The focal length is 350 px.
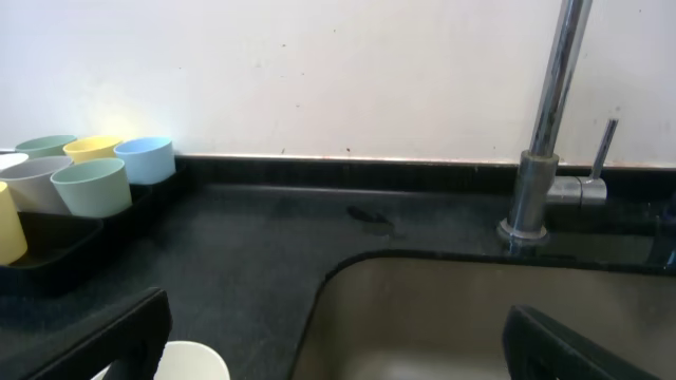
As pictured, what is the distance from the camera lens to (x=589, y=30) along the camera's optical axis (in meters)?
0.393

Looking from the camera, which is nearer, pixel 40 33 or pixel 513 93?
pixel 513 93

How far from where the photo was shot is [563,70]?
12.97 inches

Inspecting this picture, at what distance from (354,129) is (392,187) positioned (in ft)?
0.329

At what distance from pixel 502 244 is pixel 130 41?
0.564 meters

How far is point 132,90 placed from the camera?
524mm

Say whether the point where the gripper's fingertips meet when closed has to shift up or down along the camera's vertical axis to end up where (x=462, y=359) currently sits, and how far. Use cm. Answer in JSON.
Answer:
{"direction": "down", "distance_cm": 9.7}

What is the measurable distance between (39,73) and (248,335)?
1.819 ft

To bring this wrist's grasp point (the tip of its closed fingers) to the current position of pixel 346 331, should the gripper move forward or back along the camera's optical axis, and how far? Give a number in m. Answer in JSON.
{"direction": "forward", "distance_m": 0.204}

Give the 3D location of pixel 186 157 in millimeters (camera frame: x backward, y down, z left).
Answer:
(-544, -56, 236)

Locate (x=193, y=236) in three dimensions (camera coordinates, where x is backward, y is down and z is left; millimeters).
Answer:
(-439, 55, 181)

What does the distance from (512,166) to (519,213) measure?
0.332ft

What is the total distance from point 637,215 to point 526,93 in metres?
0.206

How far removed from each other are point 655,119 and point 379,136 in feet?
1.112

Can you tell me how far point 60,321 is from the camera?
1.056 feet

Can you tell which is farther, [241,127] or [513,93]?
[241,127]

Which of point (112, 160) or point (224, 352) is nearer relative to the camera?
point (224, 352)

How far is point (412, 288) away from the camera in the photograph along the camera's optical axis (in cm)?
34.3

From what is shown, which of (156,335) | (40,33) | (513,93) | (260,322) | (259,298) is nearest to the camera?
(156,335)

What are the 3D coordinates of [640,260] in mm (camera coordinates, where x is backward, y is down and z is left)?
(-358, 70, -317)

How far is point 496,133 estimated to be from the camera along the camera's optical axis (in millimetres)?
462

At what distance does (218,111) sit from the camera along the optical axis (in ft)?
1.692

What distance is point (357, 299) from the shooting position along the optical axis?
0.335 meters

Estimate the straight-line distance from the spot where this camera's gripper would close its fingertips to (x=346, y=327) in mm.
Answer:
224

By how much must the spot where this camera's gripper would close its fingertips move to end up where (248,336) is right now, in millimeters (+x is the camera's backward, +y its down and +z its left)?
(-202, 89, 76)

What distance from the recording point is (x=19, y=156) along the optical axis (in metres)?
0.472

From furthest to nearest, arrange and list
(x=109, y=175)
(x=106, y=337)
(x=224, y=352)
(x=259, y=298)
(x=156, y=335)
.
(x=109, y=175) > (x=259, y=298) > (x=224, y=352) > (x=156, y=335) > (x=106, y=337)
